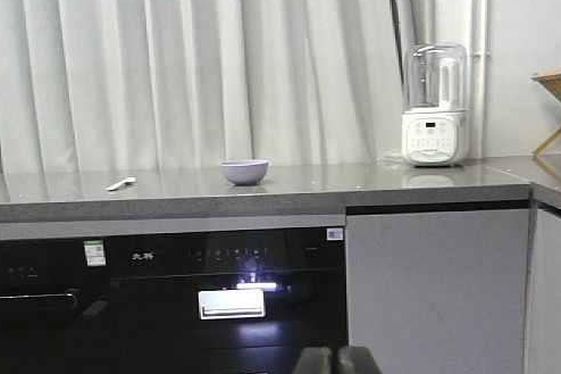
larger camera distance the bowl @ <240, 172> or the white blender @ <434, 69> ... The white blender.
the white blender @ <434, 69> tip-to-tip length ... 0.37 metres.
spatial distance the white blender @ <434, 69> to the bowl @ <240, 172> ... 0.72 metres.
